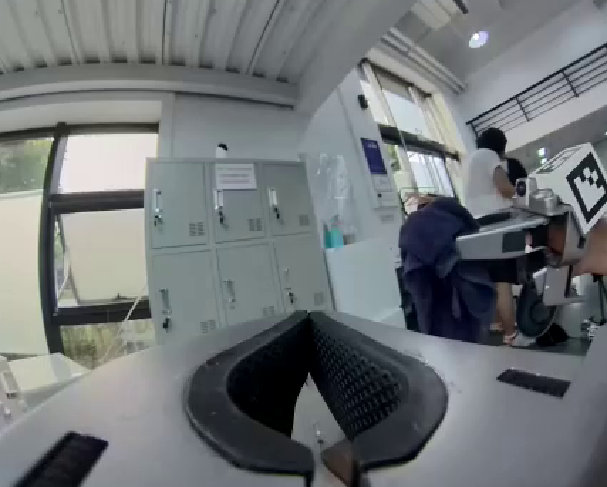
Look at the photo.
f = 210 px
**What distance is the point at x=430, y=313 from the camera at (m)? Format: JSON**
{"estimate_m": 0.21}

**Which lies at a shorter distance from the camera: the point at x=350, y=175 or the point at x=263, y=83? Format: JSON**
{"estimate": "point at x=263, y=83"}

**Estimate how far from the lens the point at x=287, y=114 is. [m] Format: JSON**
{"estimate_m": 1.88}

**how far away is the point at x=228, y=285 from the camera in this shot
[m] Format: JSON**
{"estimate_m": 1.03}

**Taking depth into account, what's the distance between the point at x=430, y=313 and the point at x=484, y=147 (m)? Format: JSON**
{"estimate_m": 1.75}

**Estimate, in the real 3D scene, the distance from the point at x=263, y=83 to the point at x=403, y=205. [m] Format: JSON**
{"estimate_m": 2.14}

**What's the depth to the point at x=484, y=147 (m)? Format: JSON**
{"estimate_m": 1.21}

